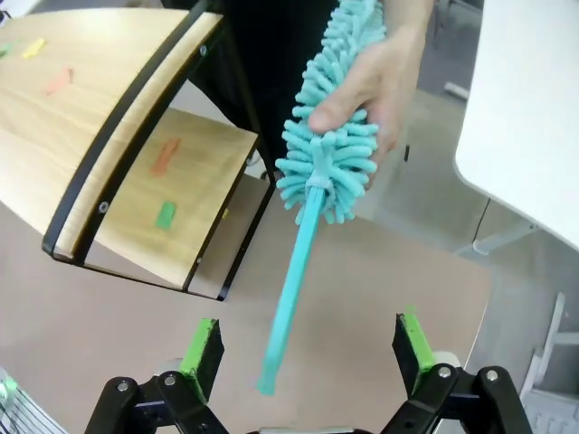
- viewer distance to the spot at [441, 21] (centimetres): 157.4
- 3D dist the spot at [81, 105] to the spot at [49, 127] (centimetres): 3.9
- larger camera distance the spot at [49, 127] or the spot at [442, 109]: spot at [442, 109]
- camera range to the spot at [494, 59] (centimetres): 52.6
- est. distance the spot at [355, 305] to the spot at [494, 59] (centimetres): 58.2
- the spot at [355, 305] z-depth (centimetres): 47.3
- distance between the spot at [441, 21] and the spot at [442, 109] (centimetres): 70.9
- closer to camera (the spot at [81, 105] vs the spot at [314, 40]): spot at [81, 105]
